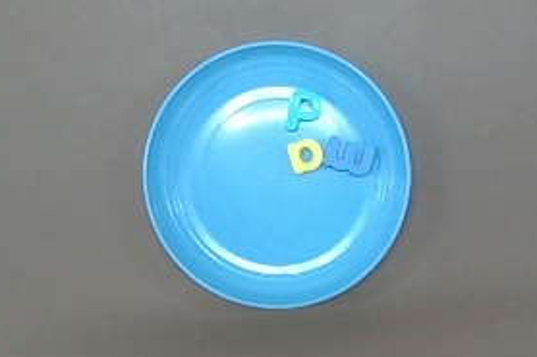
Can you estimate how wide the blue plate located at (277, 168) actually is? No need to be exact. About 8 in across.
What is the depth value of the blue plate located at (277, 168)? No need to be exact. 22 in, roughly.
